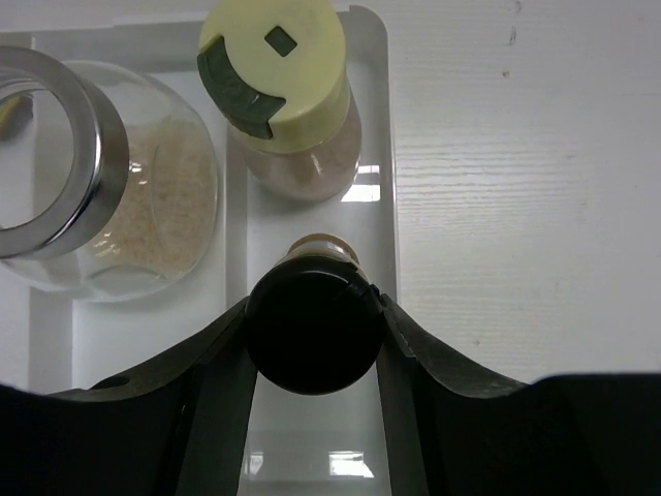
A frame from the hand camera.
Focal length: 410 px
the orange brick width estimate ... not in view
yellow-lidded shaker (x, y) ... [279, 93]
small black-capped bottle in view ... yes
